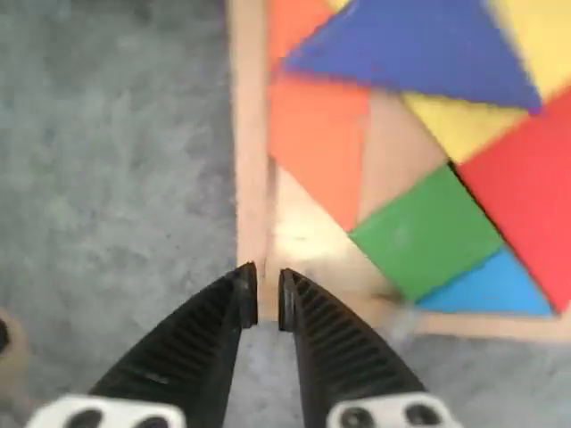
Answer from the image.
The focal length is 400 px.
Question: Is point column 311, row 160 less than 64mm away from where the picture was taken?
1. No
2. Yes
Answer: 1

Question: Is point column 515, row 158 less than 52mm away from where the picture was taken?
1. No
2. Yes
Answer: 1

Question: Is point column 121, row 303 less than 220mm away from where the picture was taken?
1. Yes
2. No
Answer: 1

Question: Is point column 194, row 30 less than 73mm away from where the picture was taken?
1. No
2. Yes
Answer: 1

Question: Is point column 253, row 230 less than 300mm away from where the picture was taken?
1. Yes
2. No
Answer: 1

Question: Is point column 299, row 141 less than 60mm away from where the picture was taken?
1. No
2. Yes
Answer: 1

